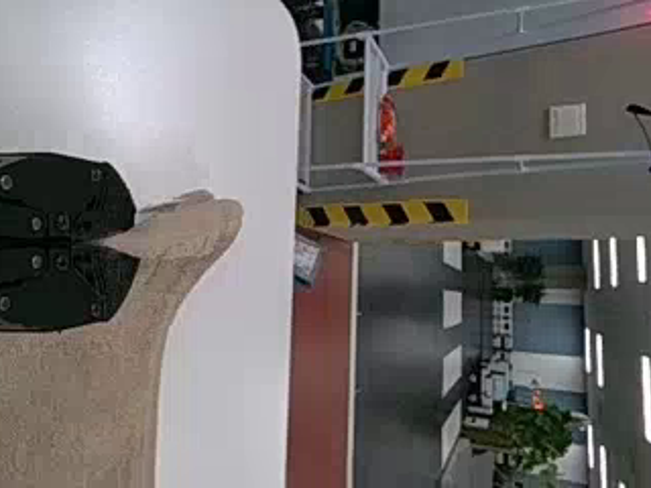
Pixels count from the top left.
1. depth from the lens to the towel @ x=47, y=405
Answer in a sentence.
The camera's distance to the towel @ x=47, y=405 comes out to 0.20 metres.
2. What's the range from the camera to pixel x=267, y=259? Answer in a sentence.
Pixel x=267, y=259 has a depth from the camera of 0.38 metres.
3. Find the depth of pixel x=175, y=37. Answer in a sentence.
The camera sees pixel x=175, y=37 at a depth of 0.28 metres.
